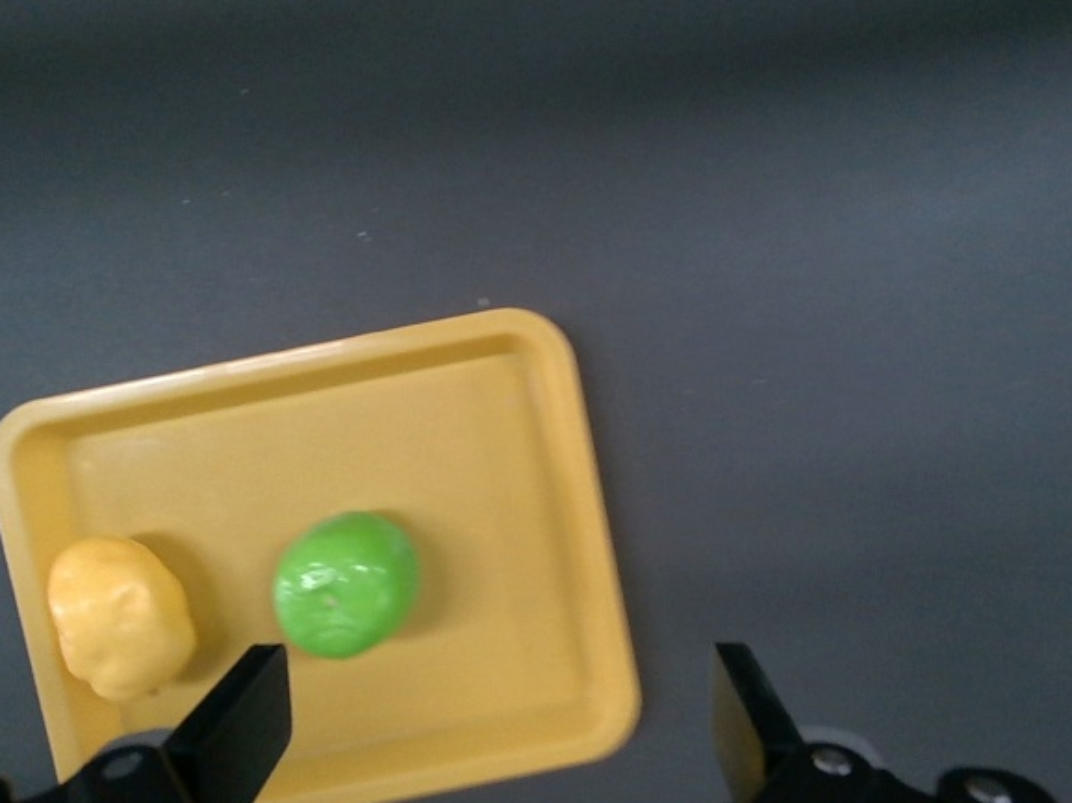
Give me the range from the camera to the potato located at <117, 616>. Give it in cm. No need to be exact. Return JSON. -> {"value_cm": 38}
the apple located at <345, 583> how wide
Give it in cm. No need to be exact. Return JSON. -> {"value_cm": 8}
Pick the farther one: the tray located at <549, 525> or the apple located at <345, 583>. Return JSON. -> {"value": "tray"}
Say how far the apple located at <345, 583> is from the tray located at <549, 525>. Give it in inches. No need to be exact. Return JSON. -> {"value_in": 5}
